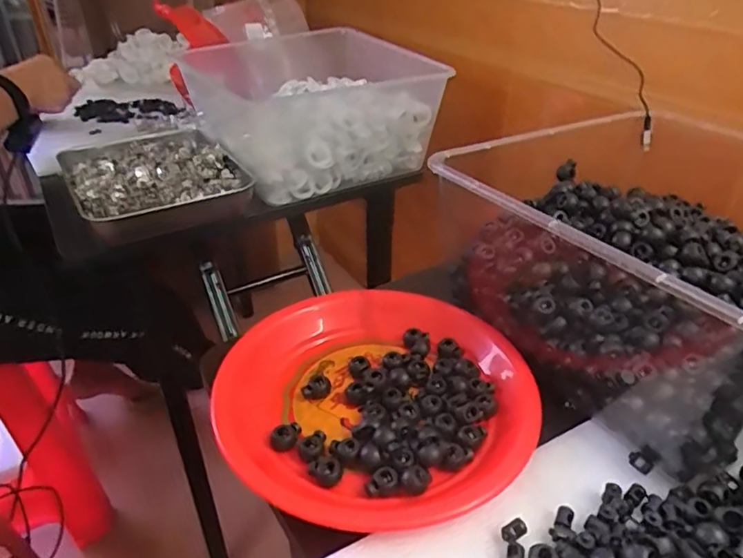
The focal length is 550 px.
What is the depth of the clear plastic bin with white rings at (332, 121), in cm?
83.7
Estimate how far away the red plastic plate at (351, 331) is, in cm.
41.4
